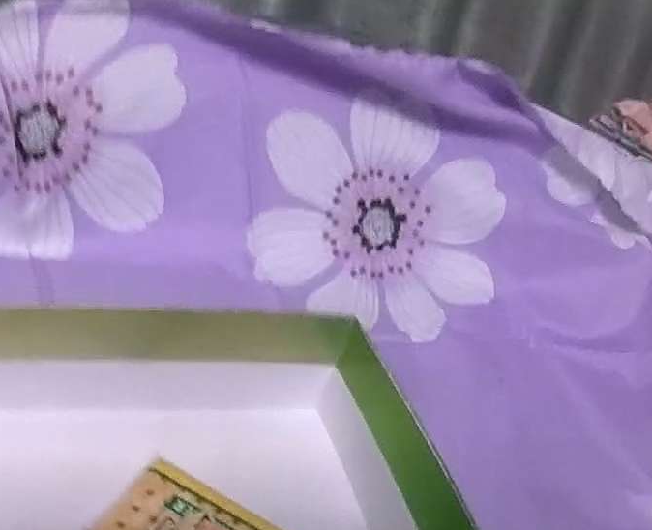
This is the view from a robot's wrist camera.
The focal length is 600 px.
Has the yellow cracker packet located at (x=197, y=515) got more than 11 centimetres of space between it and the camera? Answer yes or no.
yes
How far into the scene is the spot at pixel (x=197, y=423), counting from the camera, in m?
0.311 metres
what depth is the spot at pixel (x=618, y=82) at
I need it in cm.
112.9 centimetres
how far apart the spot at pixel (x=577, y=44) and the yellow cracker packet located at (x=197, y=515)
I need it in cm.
115.9 centimetres
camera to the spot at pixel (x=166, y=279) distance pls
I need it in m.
0.448 metres
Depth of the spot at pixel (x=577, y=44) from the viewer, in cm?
107.2 centimetres
